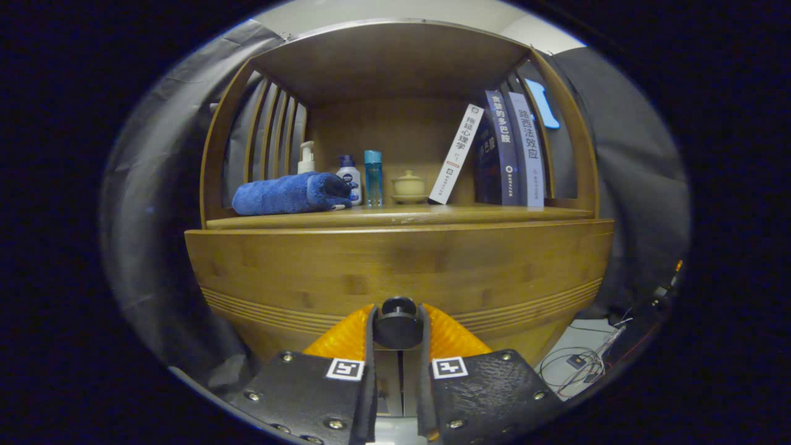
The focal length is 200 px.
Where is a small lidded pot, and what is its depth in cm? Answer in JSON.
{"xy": [408, 185], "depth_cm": 41.3}
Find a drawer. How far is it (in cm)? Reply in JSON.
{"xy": [396, 271], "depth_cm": 16.6}
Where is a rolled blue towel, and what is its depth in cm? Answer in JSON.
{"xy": [287, 193], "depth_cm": 22.9}
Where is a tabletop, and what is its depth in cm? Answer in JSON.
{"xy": [402, 216], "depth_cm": 17.5}
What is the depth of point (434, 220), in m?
0.17
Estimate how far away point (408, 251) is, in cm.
16.5
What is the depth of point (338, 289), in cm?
16.6
